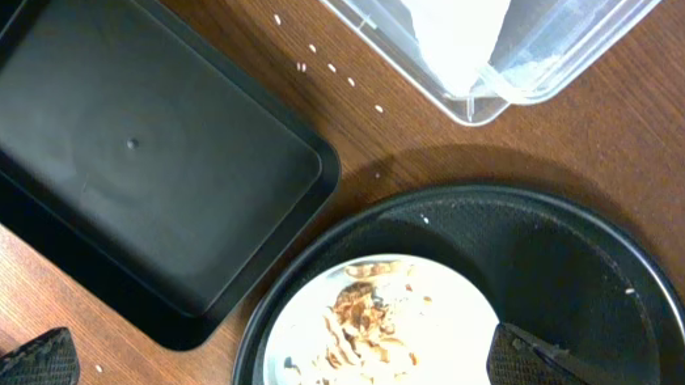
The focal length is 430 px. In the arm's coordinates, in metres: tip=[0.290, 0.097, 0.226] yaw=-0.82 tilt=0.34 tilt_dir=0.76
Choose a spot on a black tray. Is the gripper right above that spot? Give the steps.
Black tray: at (74, 110)
Spot straight below the gripper: (286, 207)
Gap right in the image ≈ -0.162 m
Gap up in the image ≈ 0.074 m
Image right, in the arm's axes = (cos(yaw), sin(yaw)) = (cos(-0.82), sin(-0.82)) = (0.682, -0.731)
Image up, in the arm's axes = (-sin(yaw), cos(yaw)) = (0.731, 0.682)
Move = gap right × image right + gap up × image up = -0.162 × (0.682, -0.731) + 0.074 × (0.731, 0.682) = (-0.056, 0.169) m
New position = tip + move = (0.290, 0.097) + (-0.056, 0.169) = (0.234, 0.266) m
Length of the move = √((-0.056)² + 0.169²) = 0.178 m
Lined up (within 0.02 m)? 0.178 ≥ 0.02, so no
